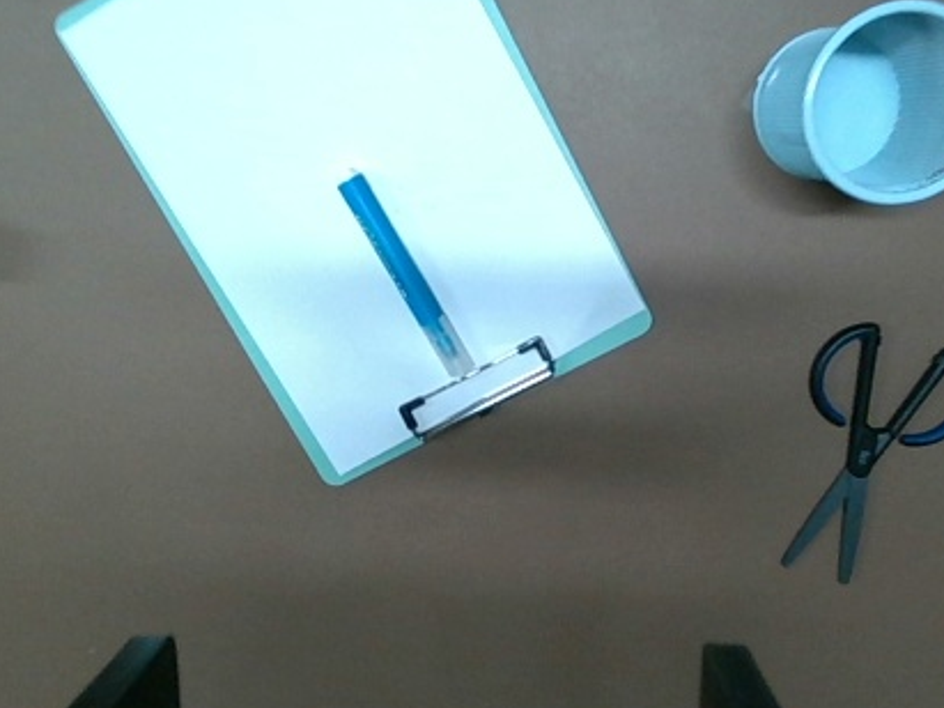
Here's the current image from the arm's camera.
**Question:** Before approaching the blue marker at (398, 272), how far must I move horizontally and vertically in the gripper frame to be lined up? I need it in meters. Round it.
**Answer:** left by 0.05 m / up by 0.06 m

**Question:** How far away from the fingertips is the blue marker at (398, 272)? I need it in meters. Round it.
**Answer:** 0.36 m

